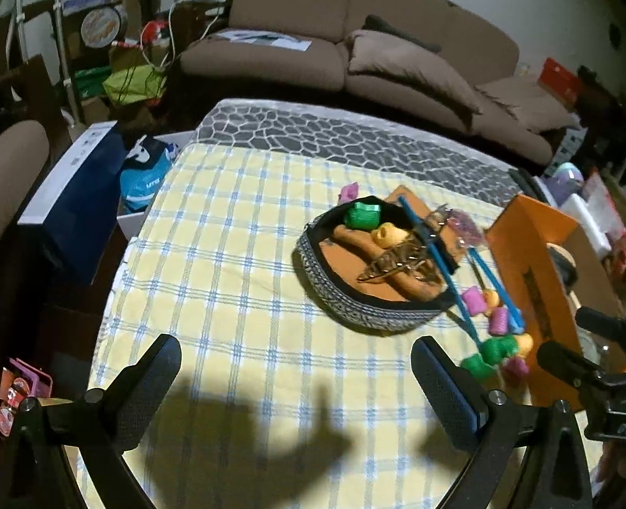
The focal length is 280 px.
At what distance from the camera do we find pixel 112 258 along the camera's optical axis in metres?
0.64

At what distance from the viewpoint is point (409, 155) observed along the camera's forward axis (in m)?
0.47

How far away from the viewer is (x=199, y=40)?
745 mm

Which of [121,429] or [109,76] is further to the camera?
[109,76]

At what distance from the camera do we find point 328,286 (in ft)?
0.74

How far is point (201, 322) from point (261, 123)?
348 mm

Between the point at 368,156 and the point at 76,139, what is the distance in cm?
78.0

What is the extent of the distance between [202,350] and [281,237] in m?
0.14

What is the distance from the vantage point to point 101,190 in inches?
23.09

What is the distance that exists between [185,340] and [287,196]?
0.669 ft

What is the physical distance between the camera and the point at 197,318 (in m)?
0.22

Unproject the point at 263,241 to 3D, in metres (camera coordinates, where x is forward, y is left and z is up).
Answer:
(0.284, 0.051, 0.014)

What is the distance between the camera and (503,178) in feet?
1.77

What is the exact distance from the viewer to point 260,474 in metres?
0.16

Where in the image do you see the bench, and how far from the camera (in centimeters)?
[226, 256], 26.3 centimeters

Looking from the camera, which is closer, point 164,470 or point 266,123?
point 164,470

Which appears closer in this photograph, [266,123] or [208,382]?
[208,382]

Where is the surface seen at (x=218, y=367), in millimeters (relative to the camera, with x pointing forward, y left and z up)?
(201, 75, -91)
